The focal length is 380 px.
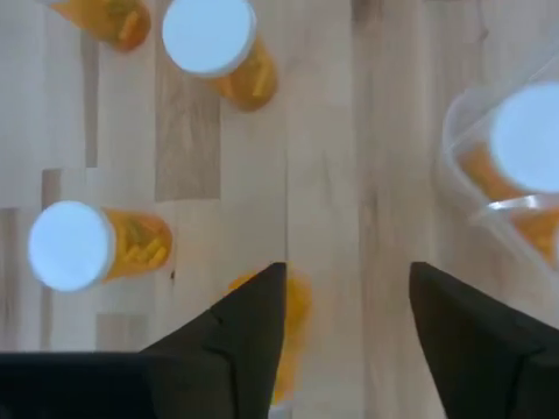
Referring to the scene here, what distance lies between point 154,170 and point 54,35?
131mm

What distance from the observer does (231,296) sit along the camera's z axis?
82mm

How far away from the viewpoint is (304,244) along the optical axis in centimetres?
23.3

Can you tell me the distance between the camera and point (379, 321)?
218 millimetres

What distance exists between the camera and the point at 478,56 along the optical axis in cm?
21.3

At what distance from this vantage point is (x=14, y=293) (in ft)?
0.925

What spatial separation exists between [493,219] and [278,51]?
0.167 metres

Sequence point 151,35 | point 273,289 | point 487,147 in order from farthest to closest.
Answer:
1. point 151,35
2. point 487,147
3. point 273,289

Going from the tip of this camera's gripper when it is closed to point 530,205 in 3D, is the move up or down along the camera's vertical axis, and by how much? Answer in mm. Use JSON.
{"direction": "up", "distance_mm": 21}

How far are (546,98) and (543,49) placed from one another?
3.65 inches

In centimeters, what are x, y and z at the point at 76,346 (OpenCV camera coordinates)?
(-13.7, 9.3, 26.7)

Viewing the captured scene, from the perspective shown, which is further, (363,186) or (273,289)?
(363,186)

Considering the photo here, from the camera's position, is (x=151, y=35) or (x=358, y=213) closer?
(x=358, y=213)

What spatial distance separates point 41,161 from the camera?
0.932 ft

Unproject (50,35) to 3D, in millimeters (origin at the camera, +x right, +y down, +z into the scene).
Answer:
(-165, -127, 290)

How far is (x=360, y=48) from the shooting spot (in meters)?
0.232

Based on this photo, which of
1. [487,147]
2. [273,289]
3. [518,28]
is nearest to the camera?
[273,289]

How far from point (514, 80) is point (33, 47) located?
0.330 m

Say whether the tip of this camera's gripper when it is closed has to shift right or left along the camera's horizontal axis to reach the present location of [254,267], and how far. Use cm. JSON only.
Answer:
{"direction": "left", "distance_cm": 3.6}

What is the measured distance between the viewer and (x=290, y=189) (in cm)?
23.7

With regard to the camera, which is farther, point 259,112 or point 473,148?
point 259,112

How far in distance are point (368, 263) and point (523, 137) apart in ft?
0.361

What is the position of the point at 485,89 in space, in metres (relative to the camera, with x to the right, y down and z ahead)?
(0.121, -0.071, 0.211)

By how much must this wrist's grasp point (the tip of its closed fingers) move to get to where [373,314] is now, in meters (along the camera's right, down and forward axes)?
(0.035, 0.043, 0.112)

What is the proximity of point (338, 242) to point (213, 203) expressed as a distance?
8.4 centimetres

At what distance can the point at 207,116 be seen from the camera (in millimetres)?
254

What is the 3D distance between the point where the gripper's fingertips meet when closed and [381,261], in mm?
120
